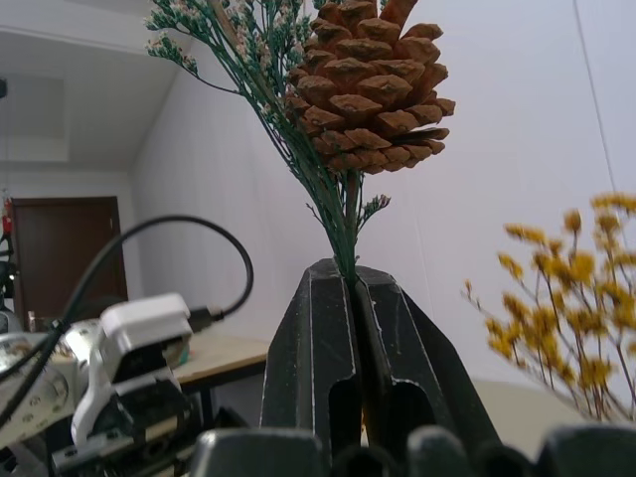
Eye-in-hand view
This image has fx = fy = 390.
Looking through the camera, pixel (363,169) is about 9 centimetres away.
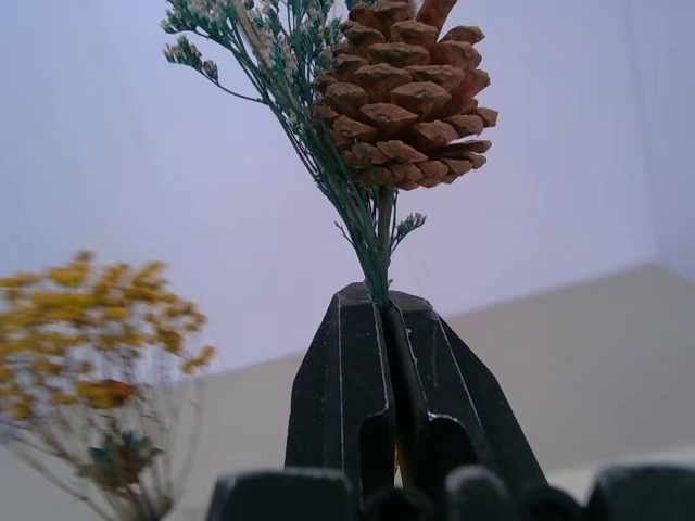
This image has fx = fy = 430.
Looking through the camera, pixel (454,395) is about 6 centimetres away.
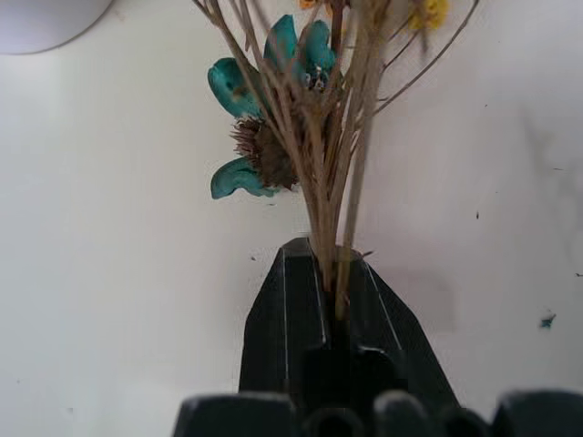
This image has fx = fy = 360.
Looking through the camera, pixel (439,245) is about 12 centimetres away.
